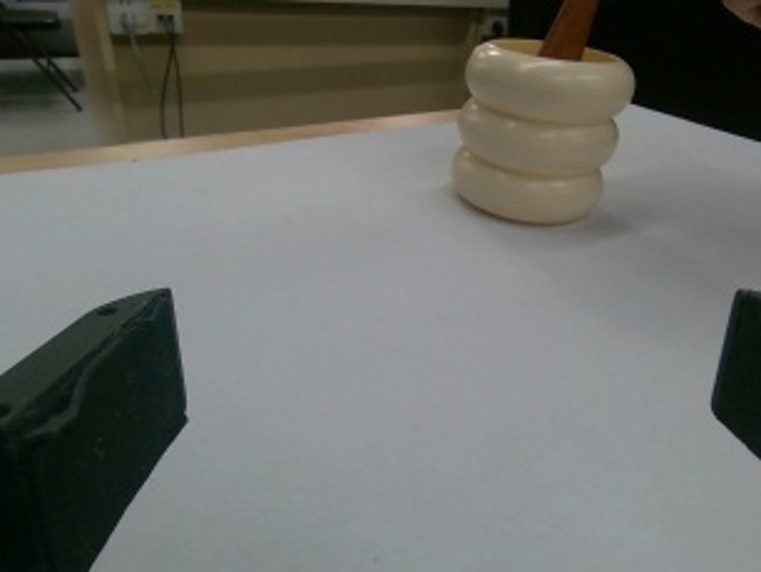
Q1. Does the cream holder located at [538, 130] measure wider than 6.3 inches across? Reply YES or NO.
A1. NO

